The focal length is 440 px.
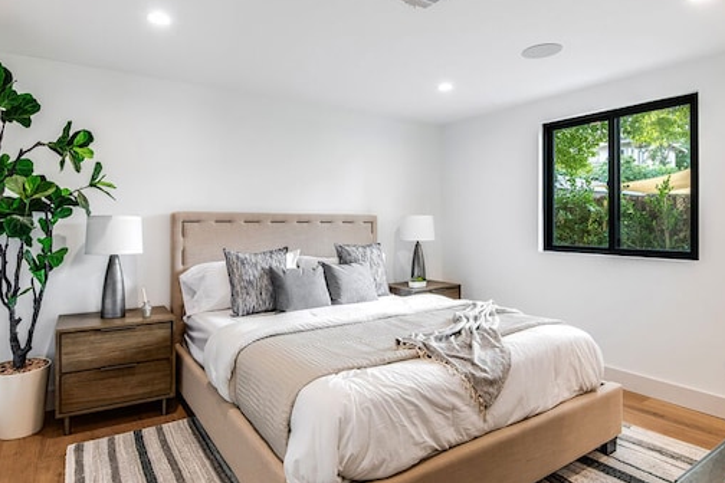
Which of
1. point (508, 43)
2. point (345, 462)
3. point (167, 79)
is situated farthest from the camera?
point (167, 79)

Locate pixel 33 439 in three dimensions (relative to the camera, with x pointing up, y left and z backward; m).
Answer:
(-1.20, 2.01, -2.63)

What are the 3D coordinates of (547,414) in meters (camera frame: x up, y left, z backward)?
(-0.84, -0.90, -2.29)

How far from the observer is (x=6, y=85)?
7.94 feet

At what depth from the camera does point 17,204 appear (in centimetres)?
253

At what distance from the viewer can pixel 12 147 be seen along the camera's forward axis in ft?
9.34

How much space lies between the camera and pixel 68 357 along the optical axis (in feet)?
8.67

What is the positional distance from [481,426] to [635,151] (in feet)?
9.27

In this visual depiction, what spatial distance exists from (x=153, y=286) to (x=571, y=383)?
2.92m

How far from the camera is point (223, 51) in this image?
2836mm

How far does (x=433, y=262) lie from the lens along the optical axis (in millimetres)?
5210

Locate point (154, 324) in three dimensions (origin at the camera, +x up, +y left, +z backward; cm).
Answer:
(-56, 141, -292)

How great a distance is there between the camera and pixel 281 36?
2643mm

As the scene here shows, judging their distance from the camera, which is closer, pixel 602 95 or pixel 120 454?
pixel 120 454

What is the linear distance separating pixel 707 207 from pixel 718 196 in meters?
0.10

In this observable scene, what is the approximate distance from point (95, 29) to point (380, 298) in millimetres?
2686

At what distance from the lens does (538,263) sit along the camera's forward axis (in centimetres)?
432

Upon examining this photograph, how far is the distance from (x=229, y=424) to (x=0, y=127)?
7.96 ft

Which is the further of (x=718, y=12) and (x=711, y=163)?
(x=711, y=163)

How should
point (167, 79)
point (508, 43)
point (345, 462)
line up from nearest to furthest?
1. point (345, 462)
2. point (508, 43)
3. point (167, 79)

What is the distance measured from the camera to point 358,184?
4560 mm

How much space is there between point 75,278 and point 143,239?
528mm

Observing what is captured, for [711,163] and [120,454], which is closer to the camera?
[120,454]
